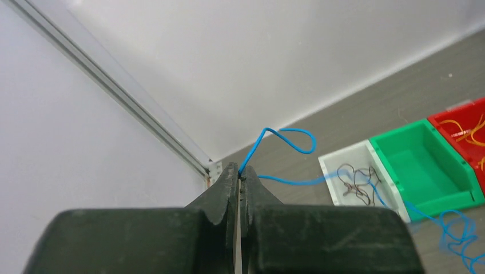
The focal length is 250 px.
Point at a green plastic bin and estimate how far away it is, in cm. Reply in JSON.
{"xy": [432, 174], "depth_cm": 51.8}
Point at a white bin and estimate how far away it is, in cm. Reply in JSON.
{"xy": [357, 155], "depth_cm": 57.4}
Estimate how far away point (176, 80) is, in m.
0.689
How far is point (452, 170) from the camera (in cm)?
47.5
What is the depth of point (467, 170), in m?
0.426
